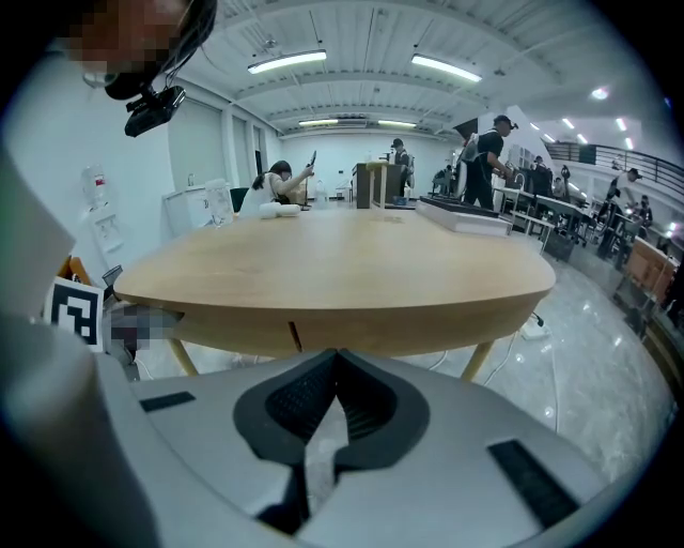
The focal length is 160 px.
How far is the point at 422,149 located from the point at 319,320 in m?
6.85

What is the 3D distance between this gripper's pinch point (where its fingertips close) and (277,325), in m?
0.05

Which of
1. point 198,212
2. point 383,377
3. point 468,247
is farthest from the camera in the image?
point 198,212

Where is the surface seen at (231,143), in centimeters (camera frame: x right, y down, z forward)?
(-238.4, -278.9, 262.9)

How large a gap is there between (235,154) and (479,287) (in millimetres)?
4904

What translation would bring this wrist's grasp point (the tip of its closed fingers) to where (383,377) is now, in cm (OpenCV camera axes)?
(2.9, 0.2, -3.4)

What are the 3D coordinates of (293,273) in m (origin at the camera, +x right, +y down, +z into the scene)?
(-0.050, 0.004, 0.171)

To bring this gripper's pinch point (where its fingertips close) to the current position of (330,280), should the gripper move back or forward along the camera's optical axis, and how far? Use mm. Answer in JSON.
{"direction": "forward", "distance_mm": 49}

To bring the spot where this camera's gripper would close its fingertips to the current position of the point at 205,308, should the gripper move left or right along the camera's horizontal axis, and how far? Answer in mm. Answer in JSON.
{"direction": "left", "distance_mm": 120}

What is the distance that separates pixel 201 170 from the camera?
2.24 metres

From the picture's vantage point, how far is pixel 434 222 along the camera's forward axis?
390 millimetres

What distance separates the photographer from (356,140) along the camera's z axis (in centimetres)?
460.1

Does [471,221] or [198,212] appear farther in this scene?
[198,212]

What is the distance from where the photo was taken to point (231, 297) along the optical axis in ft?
0.44

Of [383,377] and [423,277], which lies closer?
[383,377]

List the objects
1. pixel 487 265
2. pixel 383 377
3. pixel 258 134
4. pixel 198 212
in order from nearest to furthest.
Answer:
pixel 383 377, pixel 487 265, pixel 198 212, pixel 258 134

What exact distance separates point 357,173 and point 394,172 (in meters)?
0.39

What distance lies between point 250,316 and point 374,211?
499 millimetres

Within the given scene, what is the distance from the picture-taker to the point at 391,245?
234 mm

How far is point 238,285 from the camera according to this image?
15.1 cm

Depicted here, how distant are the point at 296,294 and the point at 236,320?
0.06 m

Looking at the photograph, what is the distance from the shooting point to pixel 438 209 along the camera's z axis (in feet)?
1.21

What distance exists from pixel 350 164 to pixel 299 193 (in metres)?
2.40

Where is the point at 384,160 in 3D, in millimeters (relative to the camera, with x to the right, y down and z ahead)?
(535, -1313, 1676)

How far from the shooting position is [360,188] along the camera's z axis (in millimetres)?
1556

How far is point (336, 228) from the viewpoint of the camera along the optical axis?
32.7cm

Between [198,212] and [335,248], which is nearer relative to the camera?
[335,248]
